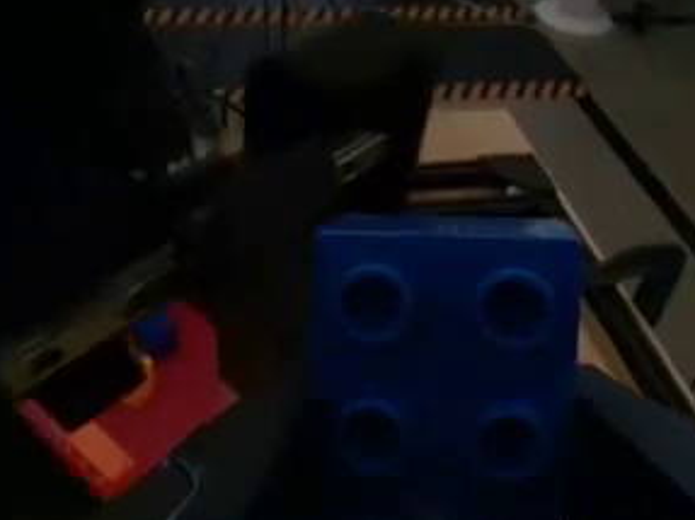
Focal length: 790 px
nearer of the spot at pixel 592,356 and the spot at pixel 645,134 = the spot at pixel 592,356
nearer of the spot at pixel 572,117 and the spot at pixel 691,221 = the spot at pixel 691,221
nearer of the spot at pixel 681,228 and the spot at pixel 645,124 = the spot at pixel 681,228
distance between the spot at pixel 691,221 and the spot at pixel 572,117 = 0.54 m
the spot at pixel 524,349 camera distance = 0.09 m
